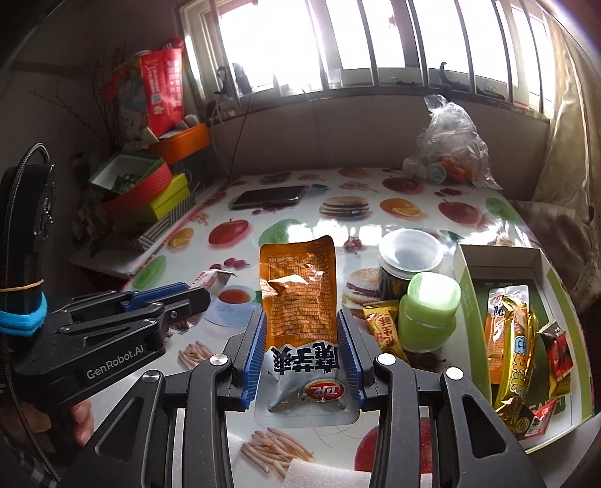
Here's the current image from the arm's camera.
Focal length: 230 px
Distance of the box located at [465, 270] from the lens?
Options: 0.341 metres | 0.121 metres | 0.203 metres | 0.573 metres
0.203 metres
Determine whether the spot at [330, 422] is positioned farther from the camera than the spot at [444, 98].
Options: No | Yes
No
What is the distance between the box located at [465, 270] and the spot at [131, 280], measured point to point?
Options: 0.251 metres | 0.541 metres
0.541 metres
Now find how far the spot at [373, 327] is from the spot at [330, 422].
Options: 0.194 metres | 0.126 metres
0.126 metres
